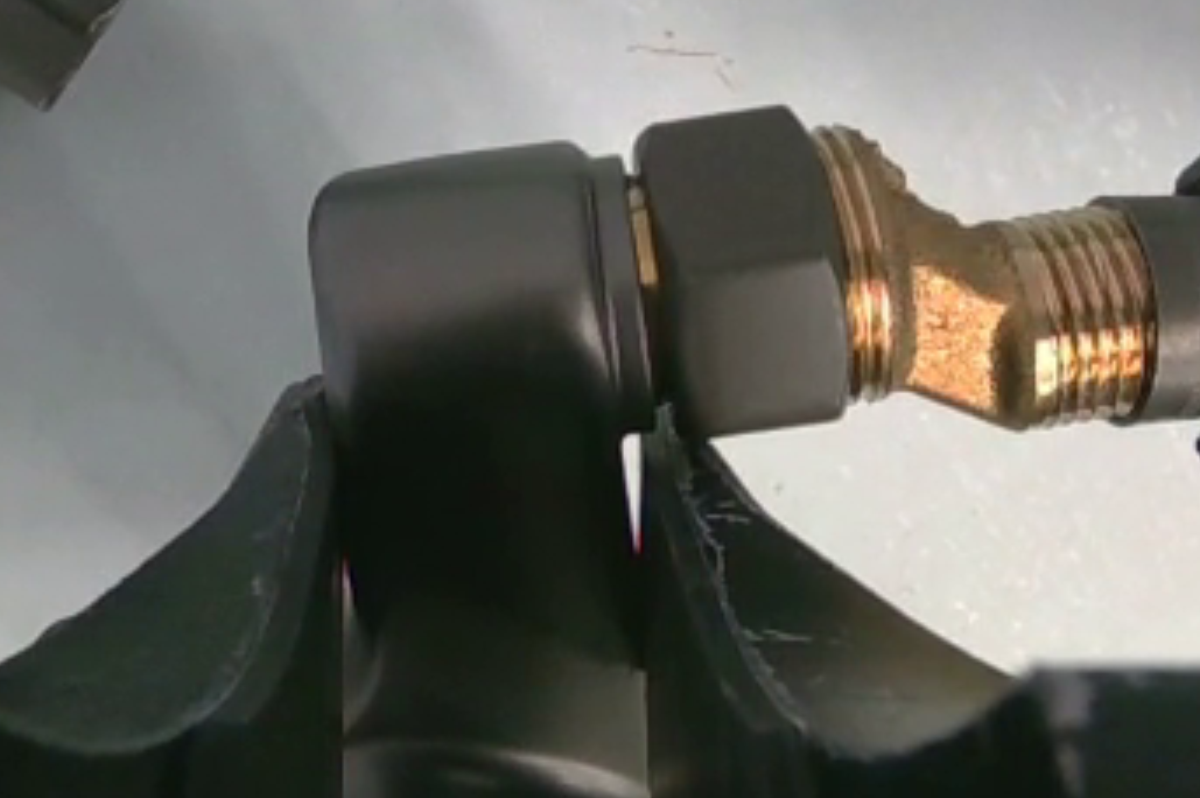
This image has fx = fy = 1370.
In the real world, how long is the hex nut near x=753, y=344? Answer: Taking its longest dimension, the hex nut near x=753, y=344 measures about 27 mm.
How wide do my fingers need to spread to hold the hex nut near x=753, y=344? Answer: The hex nut near x=753, y=344 measures 15 mm across.
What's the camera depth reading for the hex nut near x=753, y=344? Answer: Along the camera's viewing axis, the hex nut near x=753, y=344 is 114 mm out.
